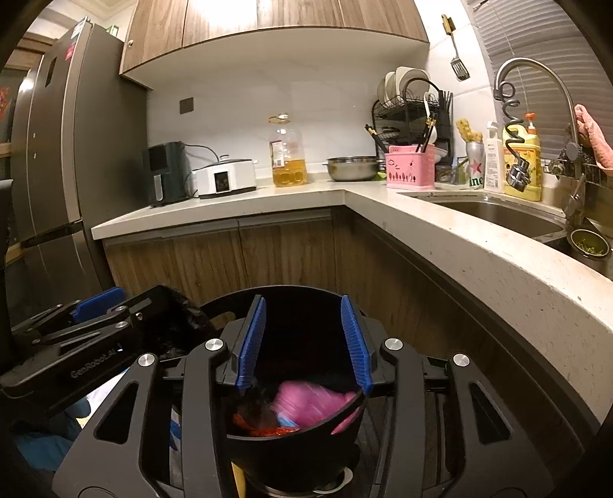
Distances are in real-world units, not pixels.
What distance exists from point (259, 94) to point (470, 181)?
3.611ft

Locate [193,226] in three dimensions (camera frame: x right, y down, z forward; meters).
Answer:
(-0.360, -0.056, 0.701)

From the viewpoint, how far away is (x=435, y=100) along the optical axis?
0.764 meters

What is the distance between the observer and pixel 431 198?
56.6cm

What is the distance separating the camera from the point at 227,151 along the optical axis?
1133 mm

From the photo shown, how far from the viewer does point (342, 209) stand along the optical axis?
2.352ft

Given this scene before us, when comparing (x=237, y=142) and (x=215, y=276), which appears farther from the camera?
(x=237, y=142)

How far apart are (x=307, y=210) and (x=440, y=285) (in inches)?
19.67

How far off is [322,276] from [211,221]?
1.333ft

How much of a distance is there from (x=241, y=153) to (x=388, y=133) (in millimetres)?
781

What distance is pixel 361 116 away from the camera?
44.64 inches

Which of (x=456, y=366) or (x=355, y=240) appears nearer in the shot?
(x=456, y=366)

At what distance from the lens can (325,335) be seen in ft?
0.987

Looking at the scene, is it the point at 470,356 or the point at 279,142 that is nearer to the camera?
the point at 470,356

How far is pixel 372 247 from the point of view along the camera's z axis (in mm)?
564

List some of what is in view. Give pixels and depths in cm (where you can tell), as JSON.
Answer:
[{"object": "L-shaped counter", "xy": [479, 261], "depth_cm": 16.2}, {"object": "fridge", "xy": [50, 153]}]

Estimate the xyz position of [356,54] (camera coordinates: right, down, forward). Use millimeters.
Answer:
(291, -1053, 952)

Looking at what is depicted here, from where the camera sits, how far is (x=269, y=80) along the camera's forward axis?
1.036m
